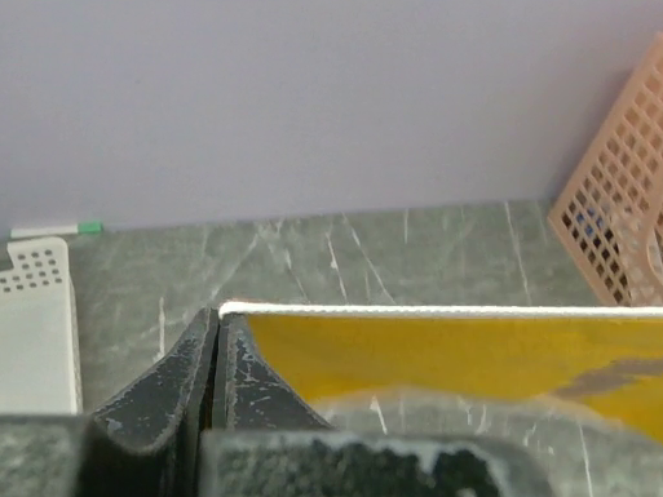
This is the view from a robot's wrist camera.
estimated depth of point (636,164)	67.5 centimeters
estimated depth of point (32,305)	61.3 centimeters
estimated depth of point (436,420)	60.1 centimeters
estimated depth of point (22,319)	60.0 centimeters
estimated depth of point (378,372)	17.7 centimeters
estimated depth of point (321,35)	60.1 centimeters
